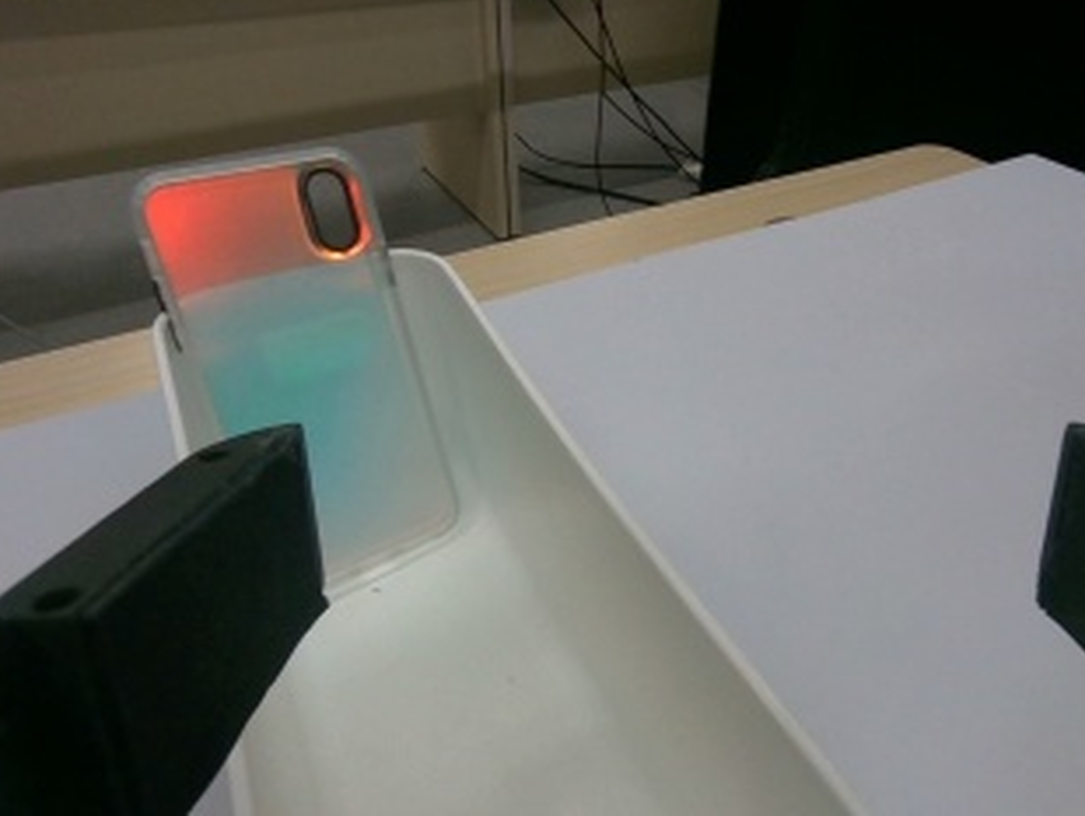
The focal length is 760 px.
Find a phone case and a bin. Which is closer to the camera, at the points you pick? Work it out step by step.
Phone case: pixel (299, 358), depth ≈ 26.9 cm
Bin: pixel (614, 555), depth ≈ 19.2 cm
Compare the depths: 19.2 < 26.9
Closer: bin
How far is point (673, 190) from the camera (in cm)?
206.6
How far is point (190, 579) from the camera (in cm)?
6.7
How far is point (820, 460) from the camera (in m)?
0.340
